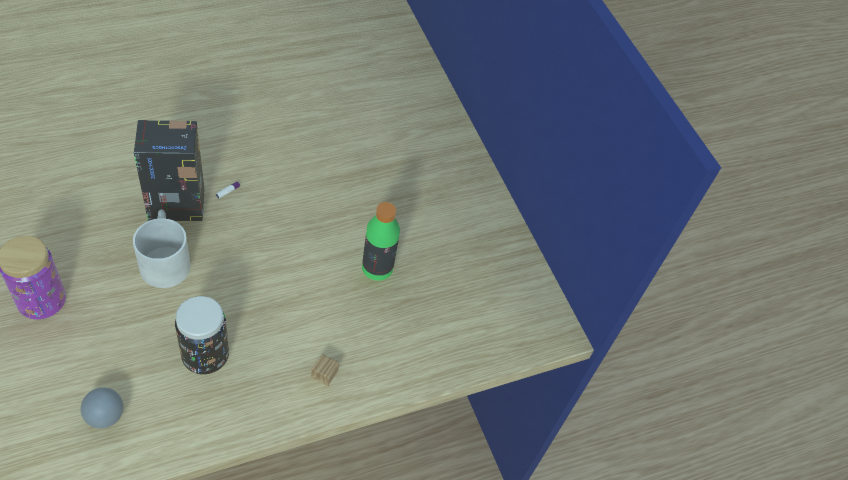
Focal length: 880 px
Question: Estimate the distance from the camera to the box at (170, 169). Give it in m. Just the number.
Answer: 1.36

Question: what is distance of the cube at (324, 370) to the camera
Give it in m. Just the number.
Answer: 1.31

Question: Distance between the surface at (211, 336) and the box at (170, 169) please
Give it in m. Just the number.
Answer: 0.29

Question: How much distance lies between the bottle at (381, 243) and the mug at (162, 245), point to point? Give it in m. Just the number.
Answer: 0.36

Question: Quick check: how far is the cube at (324, 370) from the surface at (298, 311)? Give it in m. Just the number.
Answer: 0.13

